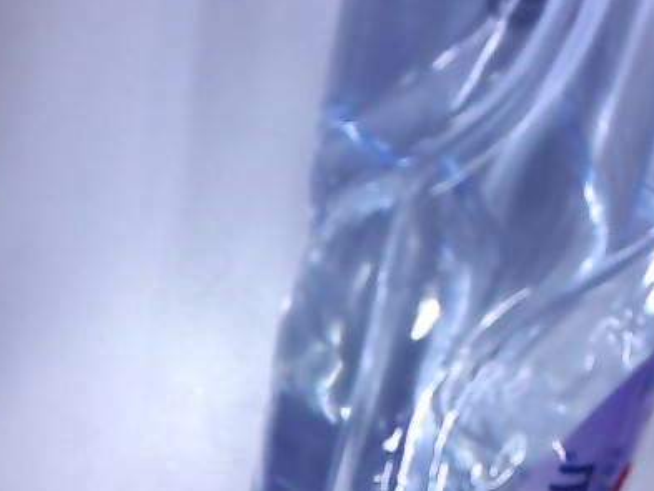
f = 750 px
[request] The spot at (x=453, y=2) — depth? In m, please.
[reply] 0.124 metres
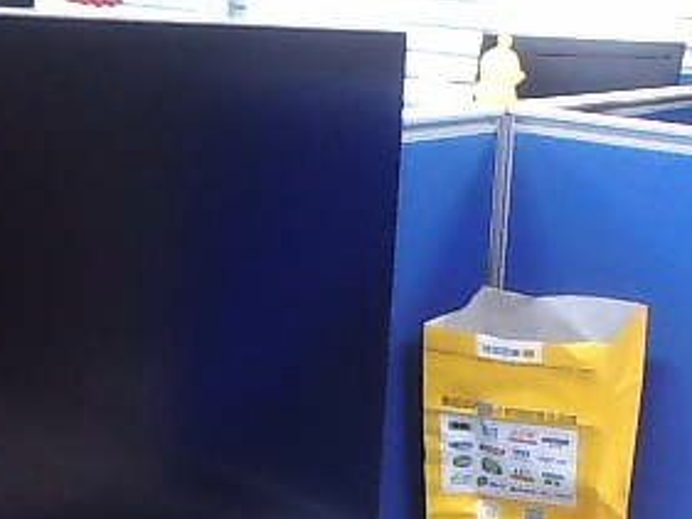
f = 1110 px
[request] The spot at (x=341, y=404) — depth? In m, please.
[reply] 0.644 metres
